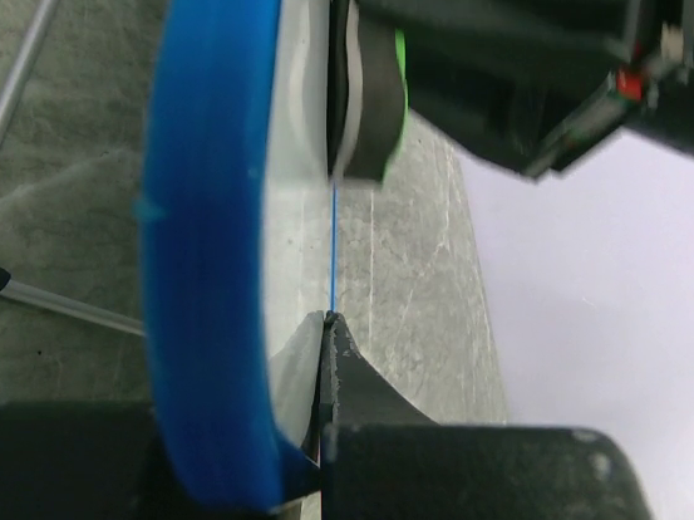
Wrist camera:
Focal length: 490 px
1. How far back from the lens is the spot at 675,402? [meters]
Approximately 0.666 meters.
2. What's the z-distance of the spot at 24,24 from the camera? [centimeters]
I'd estimate 15.2 centimeters.
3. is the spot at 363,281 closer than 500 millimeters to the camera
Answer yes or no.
yes
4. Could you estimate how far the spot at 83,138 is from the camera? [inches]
Approximately 6.4 inches.
